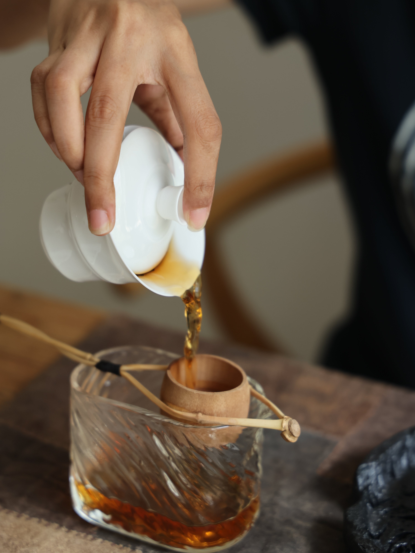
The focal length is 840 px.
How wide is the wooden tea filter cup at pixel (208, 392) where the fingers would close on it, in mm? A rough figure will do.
My estimate is 48 mm.

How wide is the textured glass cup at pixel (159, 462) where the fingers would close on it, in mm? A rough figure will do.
My estimate is 106 mm.

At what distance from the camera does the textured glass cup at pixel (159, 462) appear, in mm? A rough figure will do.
The camera is 429 mm from the textured glass cup at pixel (159, 462).

